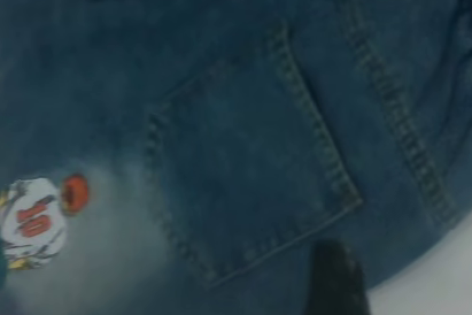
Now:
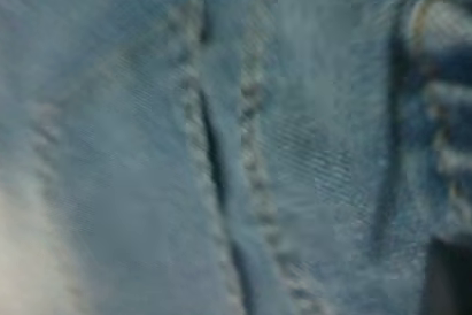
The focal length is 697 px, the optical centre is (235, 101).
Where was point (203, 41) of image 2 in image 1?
[282, 36]
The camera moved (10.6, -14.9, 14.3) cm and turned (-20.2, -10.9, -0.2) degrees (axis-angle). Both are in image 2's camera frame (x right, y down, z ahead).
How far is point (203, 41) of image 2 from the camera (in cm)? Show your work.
In image 1: (282, 36)
Lens distortion: small
Without the rotation = (282, 36) rotated by (20.2, 10.9, 0.2) degrees = (433, -239)
Disparity in y = -239 - 41 = -280 px
Pixels from centre = -239 - 101 = -340 px
Depth = (focal length × move down - pixels from centre × move ahead) / disparity = (697 × (-14.9) - (-340) × 14.3) / (-280) = (-10385.3 - (-4862)) / (-280) = -5523.3 / (-280) = 19.7 cm
